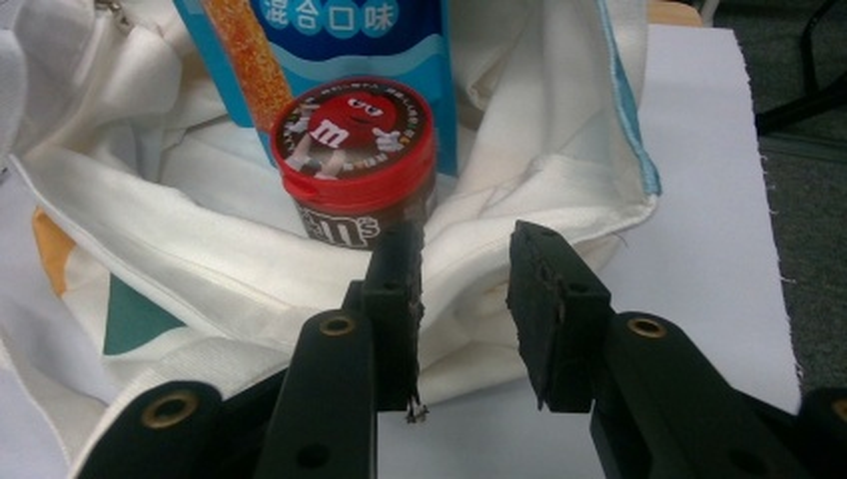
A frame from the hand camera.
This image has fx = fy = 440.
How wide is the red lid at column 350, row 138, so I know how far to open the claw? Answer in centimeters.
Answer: 6 centimeters.
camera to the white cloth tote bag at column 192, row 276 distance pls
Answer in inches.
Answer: 7 inches.
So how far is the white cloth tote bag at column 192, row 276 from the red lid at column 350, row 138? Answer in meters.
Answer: 0.09 meters.
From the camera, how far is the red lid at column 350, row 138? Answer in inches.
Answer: 6 inches.
